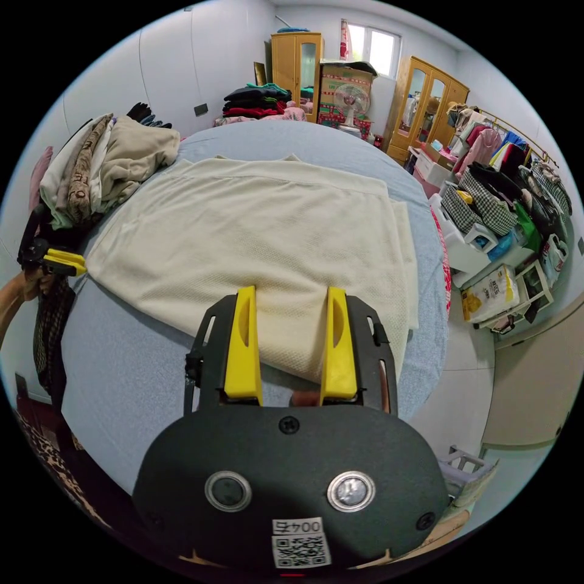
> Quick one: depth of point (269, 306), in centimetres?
16 centimetres
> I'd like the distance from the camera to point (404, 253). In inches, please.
8 inches
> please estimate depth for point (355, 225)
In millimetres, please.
224 millimetres
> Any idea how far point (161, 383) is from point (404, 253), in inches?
14 inches
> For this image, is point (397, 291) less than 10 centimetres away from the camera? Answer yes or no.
no
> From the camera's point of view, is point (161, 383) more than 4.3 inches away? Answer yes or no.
yes
